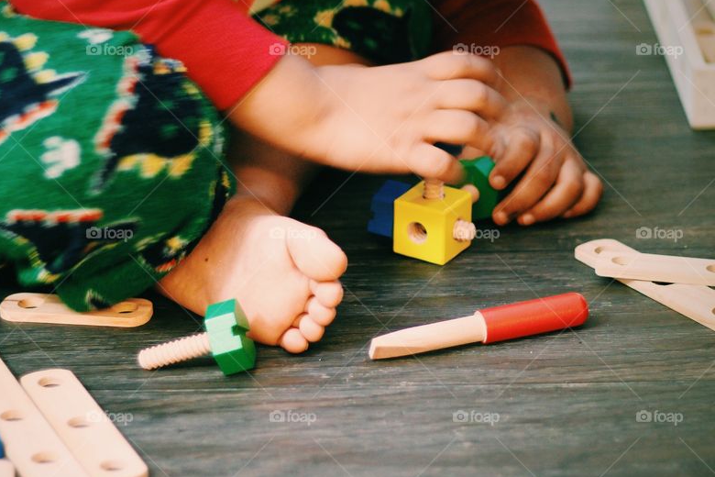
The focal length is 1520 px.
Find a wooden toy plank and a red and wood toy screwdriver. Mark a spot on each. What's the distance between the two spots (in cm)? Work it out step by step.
Wooden toy plank: pixel (21, 428), depth: about 81.9 cm
Red and wood toy screwdriver: pixel (487, 327), depth: about 88.2 cm
Gap across the image: about 26.4 cm
Depth gap = 88.2 - 81.9 = 6.3 cm
Total distance = sqrt(gap across the image^2 + depth gap^2) = sqrt(26.4^2 + 6.3^2) = 27.1 cm
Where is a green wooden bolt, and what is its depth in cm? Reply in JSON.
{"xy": [210, 342], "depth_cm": 85.3}
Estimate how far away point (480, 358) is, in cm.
87.5
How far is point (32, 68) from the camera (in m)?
0.88
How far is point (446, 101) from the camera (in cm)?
94.2
